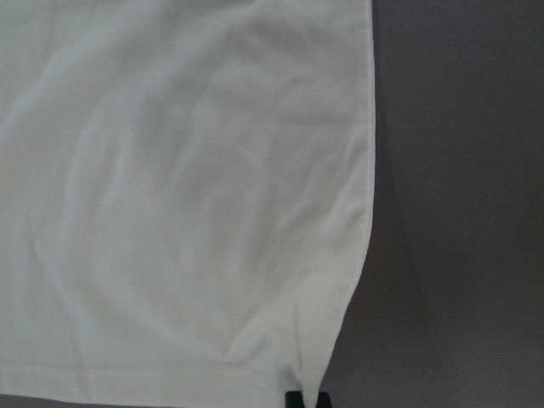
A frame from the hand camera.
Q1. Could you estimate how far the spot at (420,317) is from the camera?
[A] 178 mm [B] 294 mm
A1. [A]

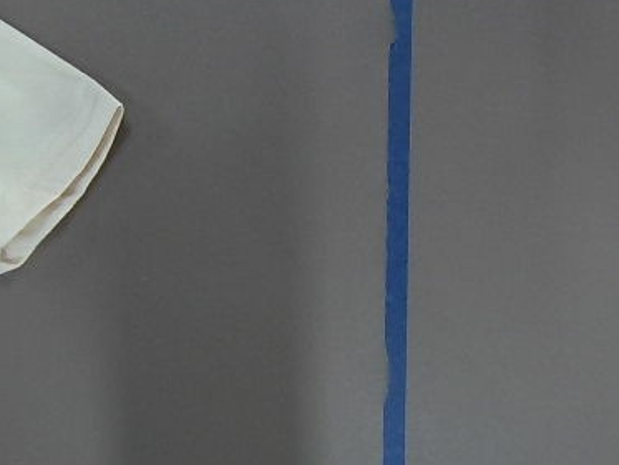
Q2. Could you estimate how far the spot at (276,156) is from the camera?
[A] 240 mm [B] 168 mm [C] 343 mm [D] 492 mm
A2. [C]

